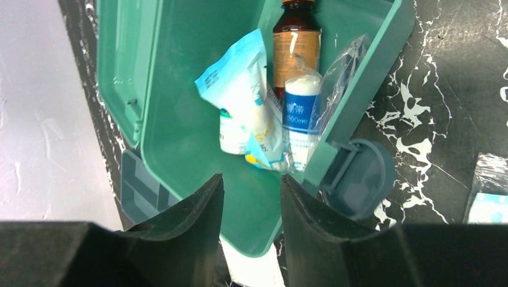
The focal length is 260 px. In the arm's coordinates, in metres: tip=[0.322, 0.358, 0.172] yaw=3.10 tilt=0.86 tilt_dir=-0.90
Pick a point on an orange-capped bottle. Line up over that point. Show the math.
Orange-capped bottle: at (297, 29)
Where the gripper would land: (314, 147)
Gap right in the picture ≈ -0.026 m
Gap up in the picture ≈ 0.095 m
Picture right, in the arm's axes = (cos(yaw), sin(yaw)) = (cos(3.10), sin(3.10)) = (-0.999, 0.042)
Picture up, in the arm's axes = (-sin(yaw), cos(yaw)) = (-0.042, -0.999)
Move = gap right · picture right + gap up · picture up = -0.026 · (-0.999, 0.042) + 0.095 · (-0.042, -0.999) = (0.022, -0.096) m
New position = tip + move = (0.322, 0.358) + (0.022, -0.096) = (0.344, 0.262) m
Distance to move = √(0.022² + (-0.096)²) = 0.098 m
Lined up before moving (within 0.02 m)? 0.098 ≥ 0.02, so no
